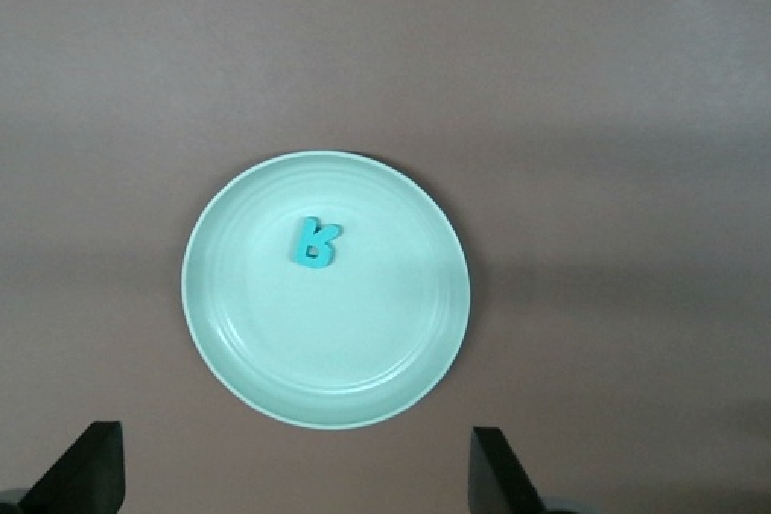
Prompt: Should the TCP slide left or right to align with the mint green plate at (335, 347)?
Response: Right.

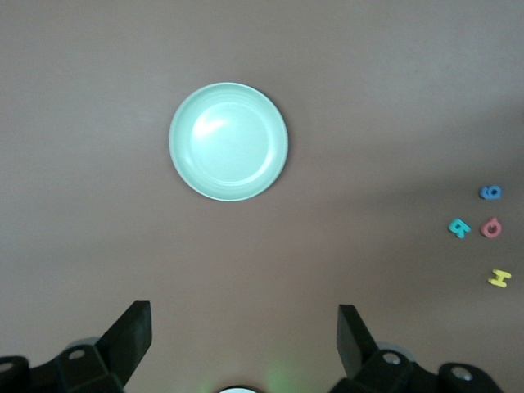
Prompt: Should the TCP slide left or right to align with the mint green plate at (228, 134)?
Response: Left.

